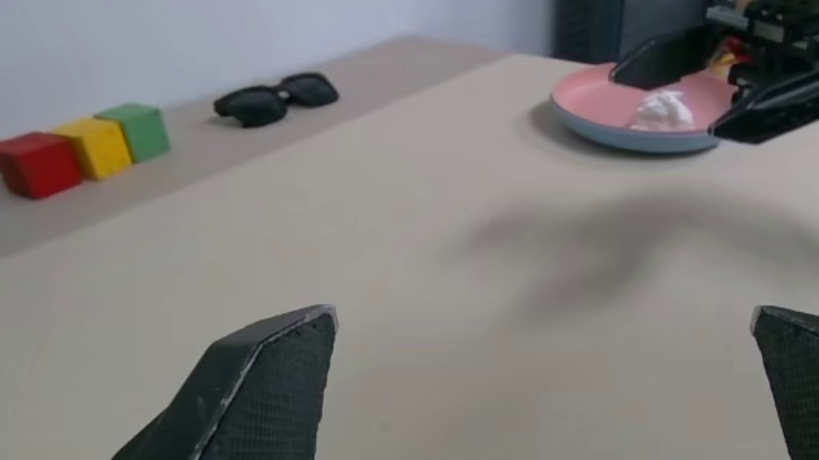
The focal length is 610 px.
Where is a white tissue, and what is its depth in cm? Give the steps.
Pixel: (663, 110)
Opposite edges: (637, 110), (689, 110)
Span in pixels = 689 - 637 = 52 px
Actual span ≈ 4.8 cm
Distance = focal length × actual span / span in pixels = 610 × 4.8 / 52 = 56.3 cm
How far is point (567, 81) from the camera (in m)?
0.628
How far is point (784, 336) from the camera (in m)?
0.092
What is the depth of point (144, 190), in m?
0.490
